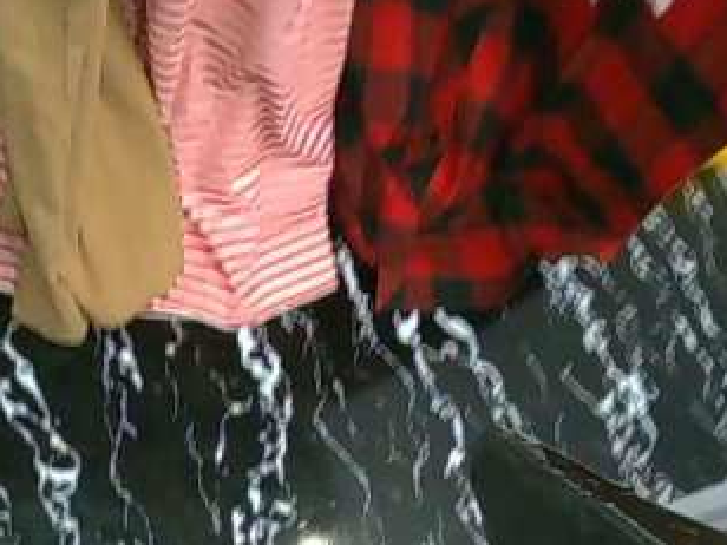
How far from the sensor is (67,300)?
53.1cm

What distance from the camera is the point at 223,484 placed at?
56.9 cm

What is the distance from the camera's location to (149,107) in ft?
1.753

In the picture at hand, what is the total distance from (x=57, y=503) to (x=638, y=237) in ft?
1.901

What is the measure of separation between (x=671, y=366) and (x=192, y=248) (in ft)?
1.457

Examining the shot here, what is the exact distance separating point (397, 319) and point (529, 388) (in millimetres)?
121

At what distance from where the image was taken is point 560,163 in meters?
0.708

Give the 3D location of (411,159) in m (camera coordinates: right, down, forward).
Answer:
(0.033, -0.084, 0.712)

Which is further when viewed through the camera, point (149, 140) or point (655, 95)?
point (655, 95)

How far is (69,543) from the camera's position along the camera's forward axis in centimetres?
50.5

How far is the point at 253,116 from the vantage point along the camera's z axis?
551 millimetres

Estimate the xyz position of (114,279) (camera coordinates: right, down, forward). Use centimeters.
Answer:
(-15.2, 0.4, 54.8)

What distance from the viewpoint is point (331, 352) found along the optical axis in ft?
2.147

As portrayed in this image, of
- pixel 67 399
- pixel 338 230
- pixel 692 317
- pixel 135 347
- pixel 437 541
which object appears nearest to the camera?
pixel 67 399

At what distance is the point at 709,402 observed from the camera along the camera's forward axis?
823 millimetres

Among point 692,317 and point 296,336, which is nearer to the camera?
point 296,336

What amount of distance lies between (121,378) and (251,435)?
93 millimetres

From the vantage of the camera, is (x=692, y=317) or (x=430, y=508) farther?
(x=692, y=317)

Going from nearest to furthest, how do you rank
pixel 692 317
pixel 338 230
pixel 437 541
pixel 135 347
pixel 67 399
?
pixel 67 399 → pixel 135 347 → pixel 437 541 → pixel 338 230 → pixel 692 317

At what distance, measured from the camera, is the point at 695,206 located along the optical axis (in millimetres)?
934

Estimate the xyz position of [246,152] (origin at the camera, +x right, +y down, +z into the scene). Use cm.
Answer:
(-7.4, -7.4, 57.3)

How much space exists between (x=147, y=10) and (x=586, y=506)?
0.440 m

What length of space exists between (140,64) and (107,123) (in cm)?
4.0
